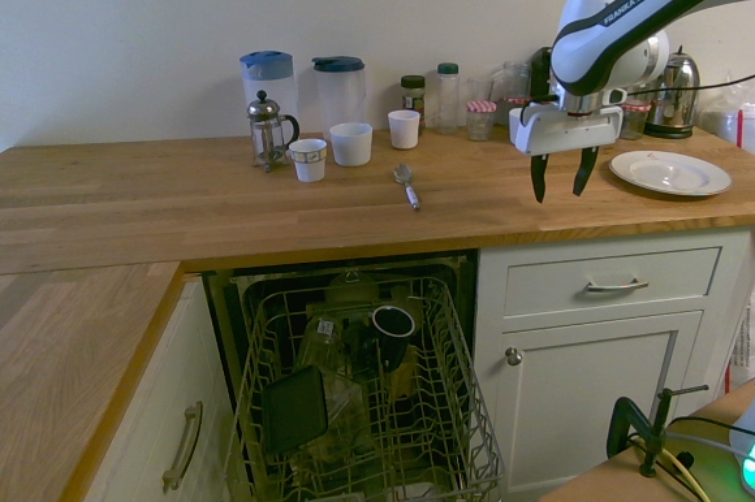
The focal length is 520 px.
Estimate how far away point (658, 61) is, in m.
0.728
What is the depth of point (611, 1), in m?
0.763
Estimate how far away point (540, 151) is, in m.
0.862
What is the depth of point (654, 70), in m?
0.735
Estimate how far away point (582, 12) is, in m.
0.775
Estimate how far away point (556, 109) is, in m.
0.847
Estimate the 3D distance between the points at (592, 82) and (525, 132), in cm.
17.2
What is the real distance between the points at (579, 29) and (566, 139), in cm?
23.2
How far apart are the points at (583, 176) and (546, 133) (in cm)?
14.0
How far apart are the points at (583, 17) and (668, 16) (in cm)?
19.4
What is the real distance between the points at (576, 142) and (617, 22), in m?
0.275
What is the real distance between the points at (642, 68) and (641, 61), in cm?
1.1
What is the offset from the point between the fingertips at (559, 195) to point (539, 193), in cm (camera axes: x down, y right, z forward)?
-0.5, -4.3, -3.1
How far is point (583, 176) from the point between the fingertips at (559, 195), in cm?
5.5
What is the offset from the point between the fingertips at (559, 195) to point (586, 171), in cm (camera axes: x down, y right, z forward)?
-4.4, 4.5, -1.4
